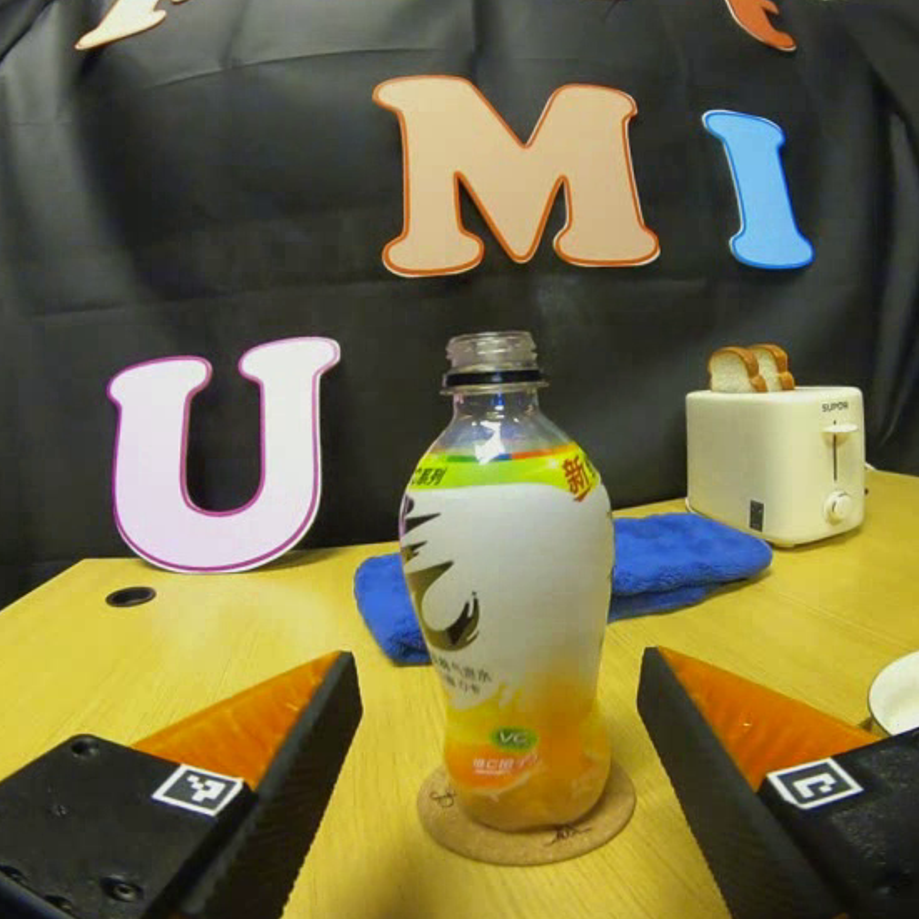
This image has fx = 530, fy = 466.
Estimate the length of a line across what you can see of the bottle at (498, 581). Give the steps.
Actual size ≈ 5.6 cm
Edges: (407, 581), (609, 581)
Apparent size = 609 - 407 = 202 px
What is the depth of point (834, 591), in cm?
37.0
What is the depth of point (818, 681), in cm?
24.9
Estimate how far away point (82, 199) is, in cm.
51.7
